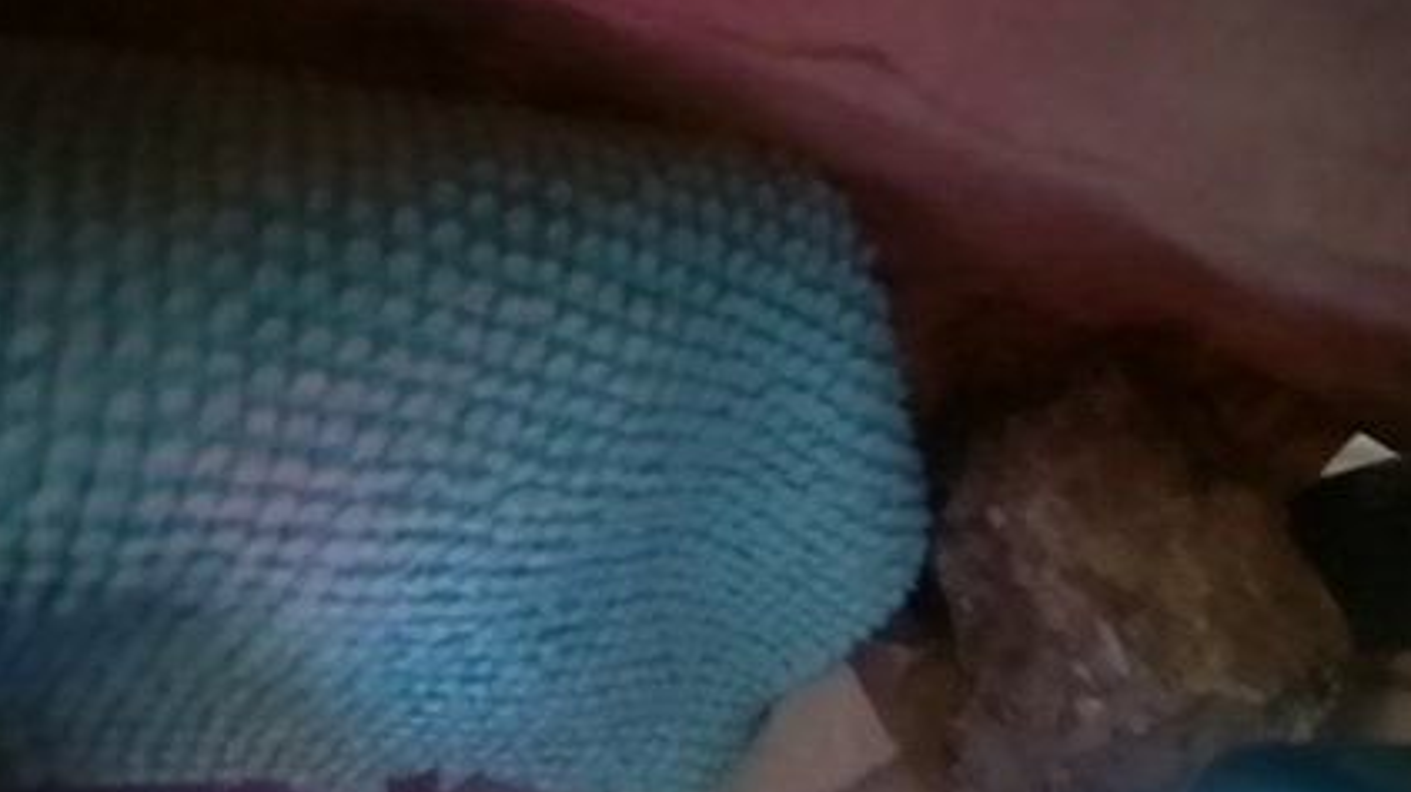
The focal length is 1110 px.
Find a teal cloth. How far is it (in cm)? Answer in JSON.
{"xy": [195, 422], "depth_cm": 5.2}
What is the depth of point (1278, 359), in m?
0.076
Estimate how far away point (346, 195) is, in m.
0.057
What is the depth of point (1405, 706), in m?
0.085
